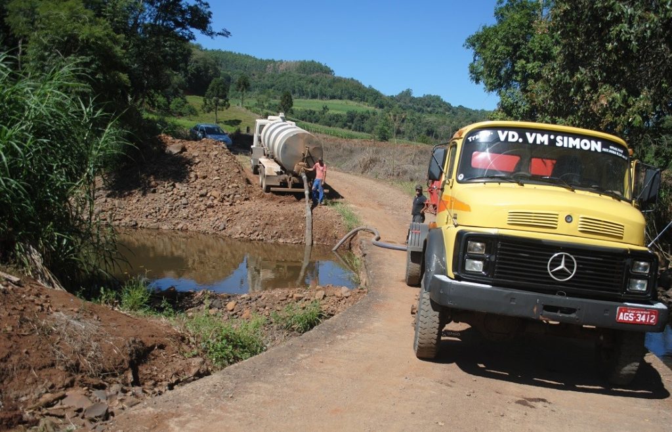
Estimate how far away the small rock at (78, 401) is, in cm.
487.5
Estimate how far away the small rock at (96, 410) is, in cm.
472.7
